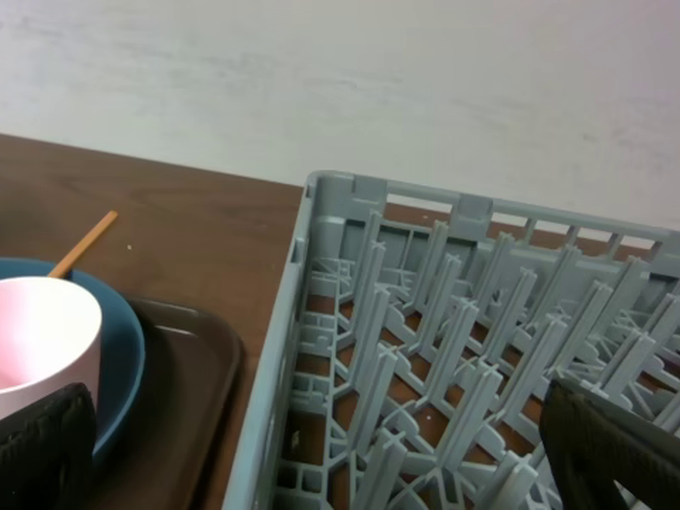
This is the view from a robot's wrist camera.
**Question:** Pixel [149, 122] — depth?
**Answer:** Approx. 562 mm

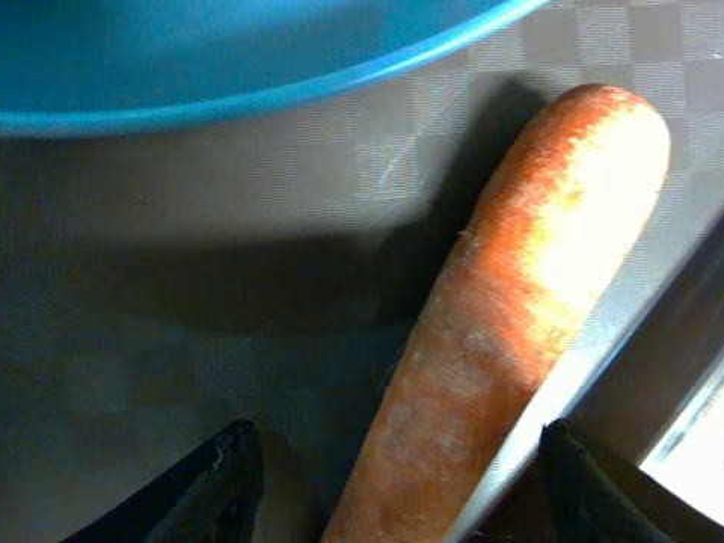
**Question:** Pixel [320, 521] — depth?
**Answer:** Approx. 105 mm

